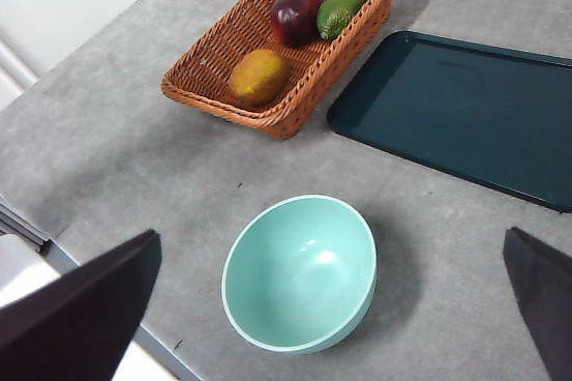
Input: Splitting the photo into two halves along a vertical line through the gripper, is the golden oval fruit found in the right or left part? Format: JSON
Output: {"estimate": "left"}
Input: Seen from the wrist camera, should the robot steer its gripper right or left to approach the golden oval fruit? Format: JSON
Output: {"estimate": "left"}
